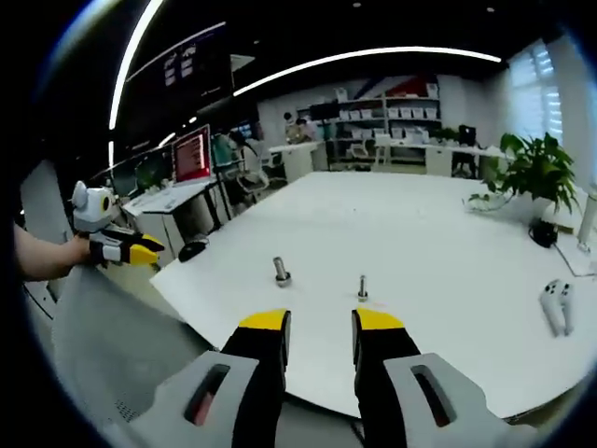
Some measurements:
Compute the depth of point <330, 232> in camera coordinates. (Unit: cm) approximately 59.0 centimeters
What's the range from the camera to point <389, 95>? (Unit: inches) approximately 165.9 inches
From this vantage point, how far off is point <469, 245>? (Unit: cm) approximately 41.1 centimeters
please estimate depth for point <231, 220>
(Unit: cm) approximately 78.7 centimeters
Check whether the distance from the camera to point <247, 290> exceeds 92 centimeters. no
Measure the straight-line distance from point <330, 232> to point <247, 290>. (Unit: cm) approximately 29.6 centimeters
